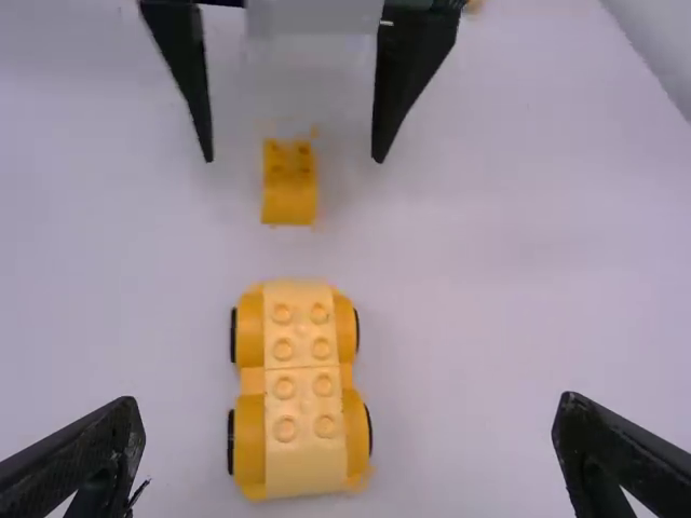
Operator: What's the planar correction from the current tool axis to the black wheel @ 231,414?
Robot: 4.9 cm left, 6.0 cm down
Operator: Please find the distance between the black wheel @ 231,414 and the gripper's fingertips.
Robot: 9.8 cm
